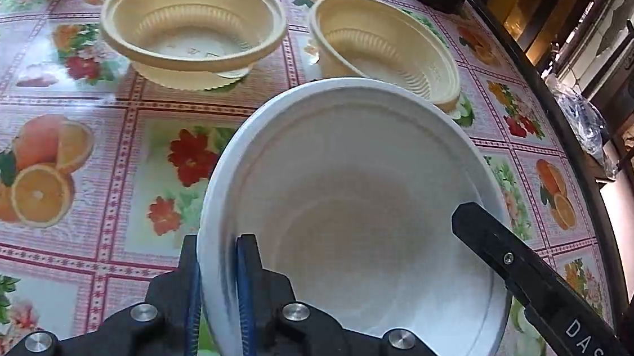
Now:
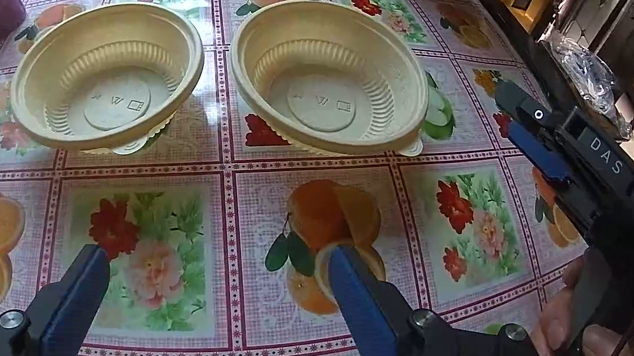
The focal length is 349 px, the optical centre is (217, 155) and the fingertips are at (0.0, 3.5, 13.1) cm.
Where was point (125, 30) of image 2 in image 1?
out of view
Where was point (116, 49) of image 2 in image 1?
[193, 10]
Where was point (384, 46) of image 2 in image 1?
[425, 45]
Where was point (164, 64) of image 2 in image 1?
[237, 29]
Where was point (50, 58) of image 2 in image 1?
[133, 3]
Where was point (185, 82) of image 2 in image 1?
[272, 38]
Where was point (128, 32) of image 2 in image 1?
out of view
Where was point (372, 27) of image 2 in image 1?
[414, 28]
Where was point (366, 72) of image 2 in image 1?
[405, 65]
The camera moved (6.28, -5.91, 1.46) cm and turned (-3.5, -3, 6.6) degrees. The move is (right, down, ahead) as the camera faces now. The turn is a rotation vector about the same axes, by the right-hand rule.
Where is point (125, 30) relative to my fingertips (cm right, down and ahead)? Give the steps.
Match in image 1: out of view, so can't triangulate
Depth ≈ 27.5 cm
Right of the camera ≈ -7.8 cm
Down from the camera ≈ -10.6 cm
From the fingertips = (right, down, depth) - fingertips = (-7.8, -10.6, 27.5) - (0.0, 3.5, 13.1) = (-7.8, -14.1, 14.4) cm
Between the fingers? no
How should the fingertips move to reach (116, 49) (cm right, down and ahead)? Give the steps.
Match in image 1: (193, 10)
Lens distortion: small
With the camera's turn undone = (193, 10) rotated by (3.5, 3, -6.6) degrees = (193, -12)
Shift in x = 193 - 116 = 77 px
Pixels from centre = 193 - 217 = -24 px
Depth = (focal length * move right - pixels from centre * move ahead) / shift = (349 * 6.28 - (-24) * 1.46) / 77 = (2191.72 - (-35.04)) / 77 = 2226.76 / 77 = 28.9 cm
Right of the camera ≈ -8.9 cm
Down from the camera ≈ -9.4 cm
From the fingertips = (right, down, depth) - fingertips = (-8.9, -9.4, 28.9) - (0.0, 3.5, 13.1) = (-8.9, -12.9, 15.8) cm
Between the fingers? no
